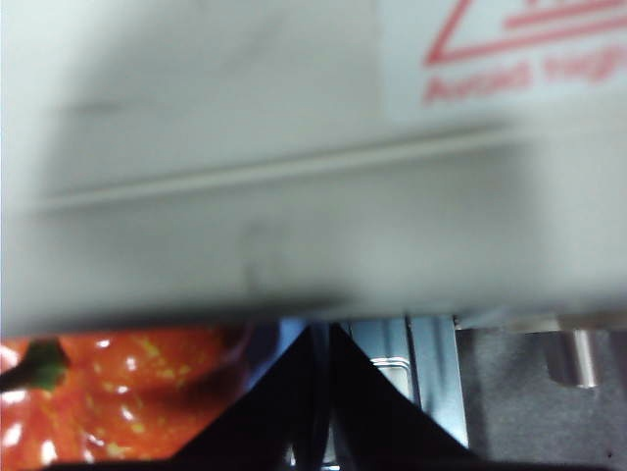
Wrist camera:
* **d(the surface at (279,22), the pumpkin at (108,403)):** 9.4 cm
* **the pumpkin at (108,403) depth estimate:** 9.9 cm
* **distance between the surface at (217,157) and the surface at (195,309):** 3.2 cm
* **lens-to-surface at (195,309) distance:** 8.6 cm
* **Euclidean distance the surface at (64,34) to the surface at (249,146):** 7.0 cm
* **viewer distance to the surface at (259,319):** 8.4 cm
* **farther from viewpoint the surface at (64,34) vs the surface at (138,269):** the surface at (64,34)
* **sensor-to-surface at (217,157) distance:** 9.5 cm
